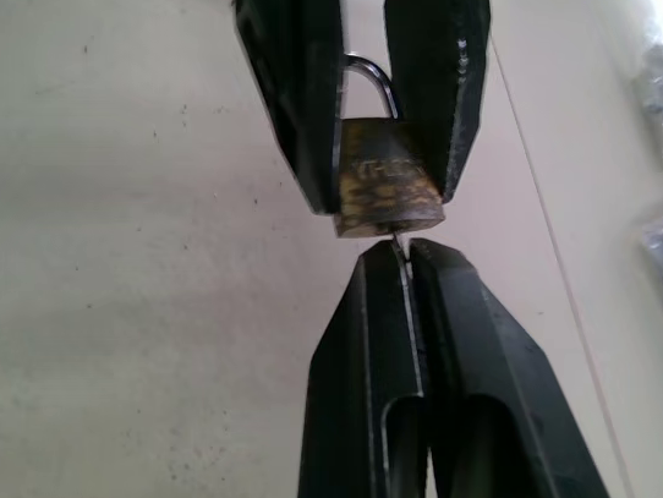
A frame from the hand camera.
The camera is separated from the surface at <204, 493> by 13.9 cm.
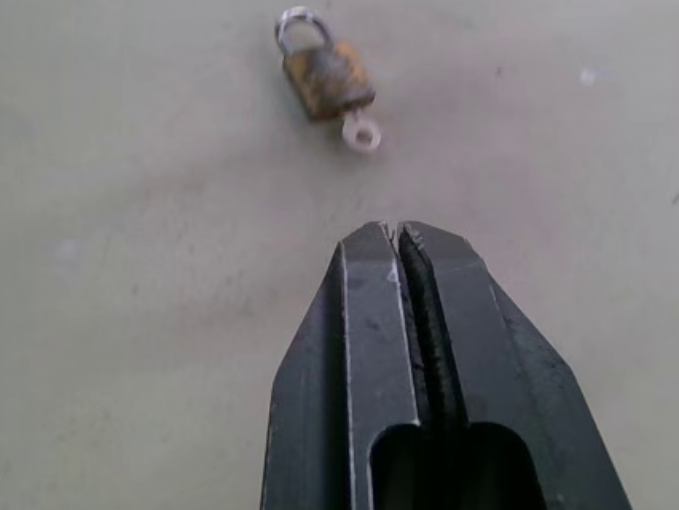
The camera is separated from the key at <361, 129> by 21.3 cm.
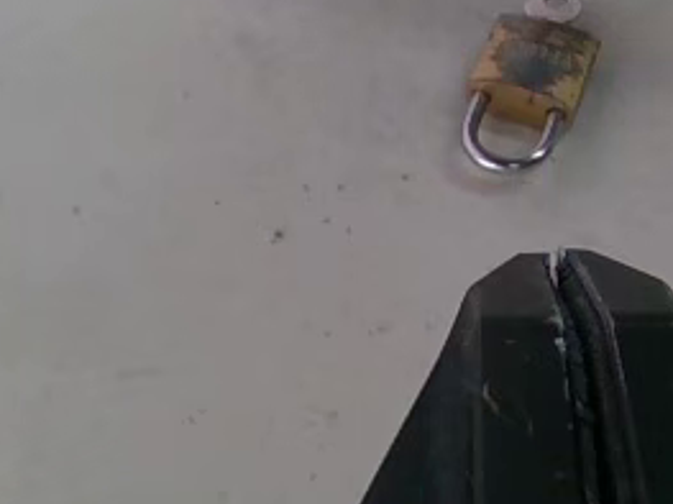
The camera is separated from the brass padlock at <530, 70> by 20.9 cm.
